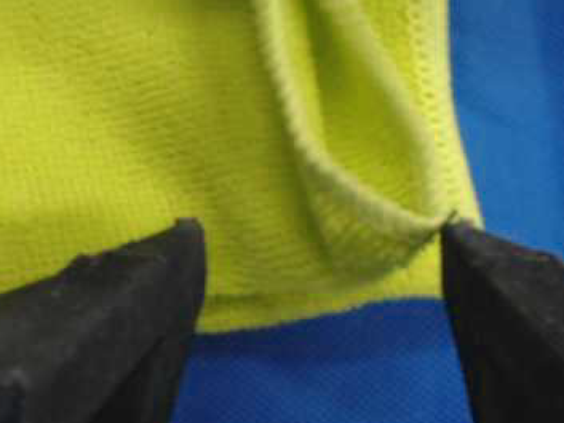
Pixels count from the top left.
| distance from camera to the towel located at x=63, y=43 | 16 cm |
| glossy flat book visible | No |
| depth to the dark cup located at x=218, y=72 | Not in frame |
